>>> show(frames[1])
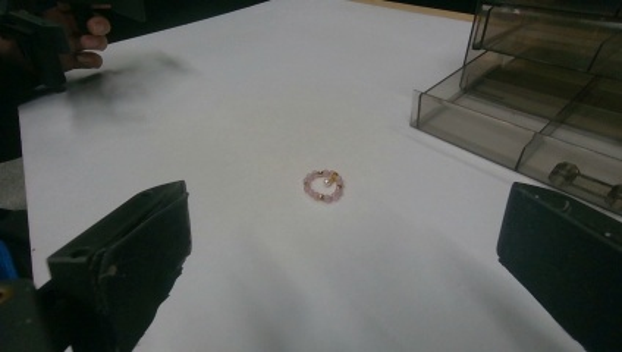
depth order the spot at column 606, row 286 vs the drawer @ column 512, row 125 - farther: the drawer @ column 512, row 125
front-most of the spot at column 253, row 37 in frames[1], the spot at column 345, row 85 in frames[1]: the spot at column 345, row 85 in frames[1]
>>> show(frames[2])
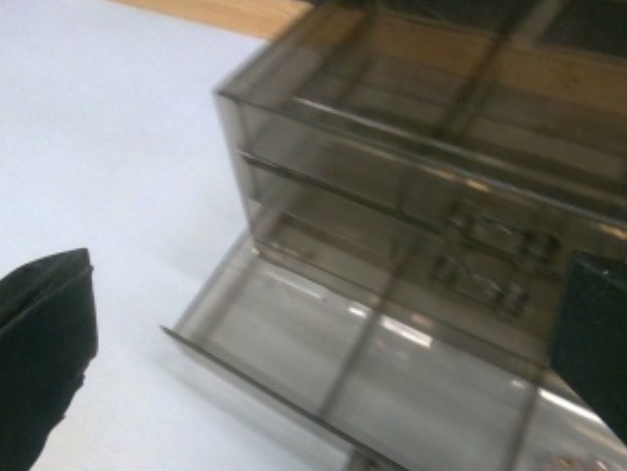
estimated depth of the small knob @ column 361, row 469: 0.179 m
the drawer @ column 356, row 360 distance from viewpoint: 0.221 m
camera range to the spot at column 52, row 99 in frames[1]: 0.349 m
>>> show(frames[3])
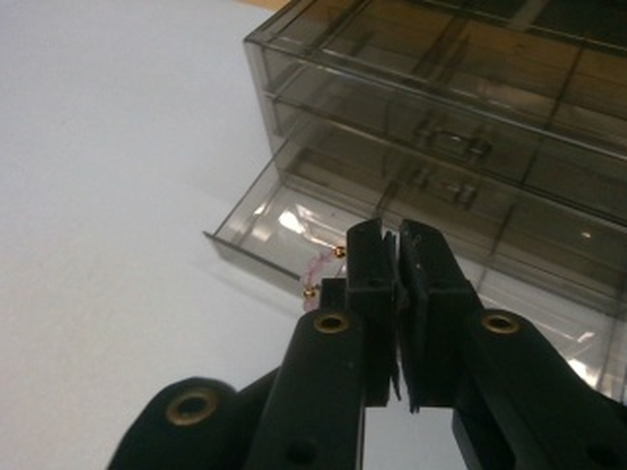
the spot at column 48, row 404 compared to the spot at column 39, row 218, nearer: the spot at column 48, row 404
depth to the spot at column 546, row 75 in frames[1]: 0.259 m
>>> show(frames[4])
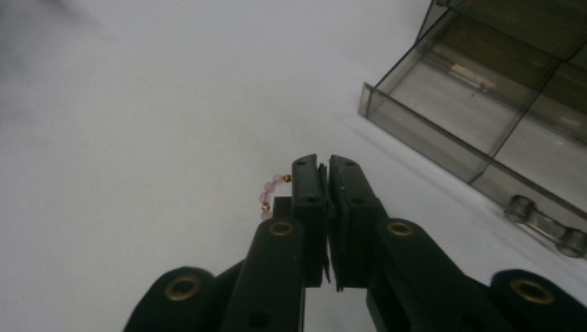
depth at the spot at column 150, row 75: 0.226 m
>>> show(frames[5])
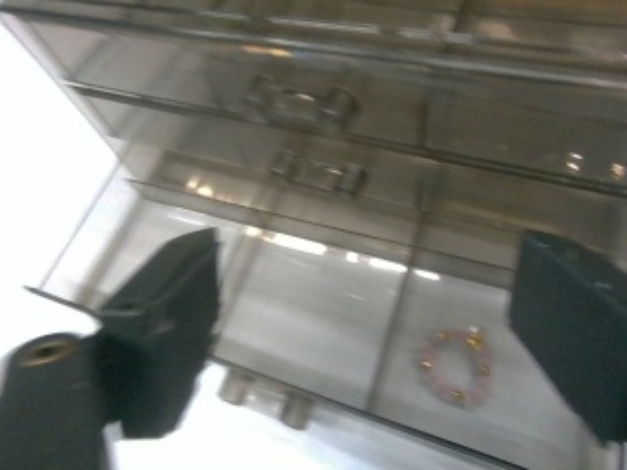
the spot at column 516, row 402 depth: 0.152 m
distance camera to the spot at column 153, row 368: 0.064 m
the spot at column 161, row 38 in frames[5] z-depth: 0.133 m
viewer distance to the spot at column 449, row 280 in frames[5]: 0.177 m
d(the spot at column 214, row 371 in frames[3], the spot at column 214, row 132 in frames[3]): 0.186 m
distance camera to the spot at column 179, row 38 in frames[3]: 0.416 m
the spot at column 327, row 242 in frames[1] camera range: 0.170 m
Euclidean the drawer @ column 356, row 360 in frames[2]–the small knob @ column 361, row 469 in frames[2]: 0.052 m
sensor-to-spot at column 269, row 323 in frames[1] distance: 0.141 m
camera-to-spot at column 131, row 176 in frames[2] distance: 0.306 m
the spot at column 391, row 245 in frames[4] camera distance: 0.065 m
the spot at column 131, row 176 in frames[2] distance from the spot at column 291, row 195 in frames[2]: 0.149 m
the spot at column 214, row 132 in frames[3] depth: 0.337 m
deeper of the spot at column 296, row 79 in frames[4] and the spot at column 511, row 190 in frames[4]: the spot at column 296, row 79 in frames[4]
